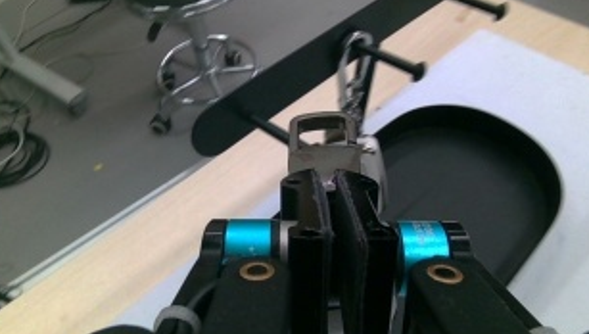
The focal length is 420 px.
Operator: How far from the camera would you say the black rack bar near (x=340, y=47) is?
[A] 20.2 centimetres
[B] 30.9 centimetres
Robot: [A] 20.2 centimetres
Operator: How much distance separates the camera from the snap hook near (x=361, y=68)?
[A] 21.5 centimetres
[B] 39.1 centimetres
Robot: [A] 21.5 centimetres
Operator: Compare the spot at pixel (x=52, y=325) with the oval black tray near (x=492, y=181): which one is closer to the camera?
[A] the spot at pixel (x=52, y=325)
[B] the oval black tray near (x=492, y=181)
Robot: [A] the spot at pixel (x=52, y=325)
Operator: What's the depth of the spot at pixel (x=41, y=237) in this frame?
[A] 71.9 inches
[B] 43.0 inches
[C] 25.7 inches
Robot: [B] 43.0 inches
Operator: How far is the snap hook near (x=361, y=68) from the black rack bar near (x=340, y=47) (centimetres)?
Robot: 1.9 centimetres
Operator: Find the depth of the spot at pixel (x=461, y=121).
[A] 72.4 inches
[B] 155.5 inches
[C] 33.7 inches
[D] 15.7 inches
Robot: [D] 15.7 inches
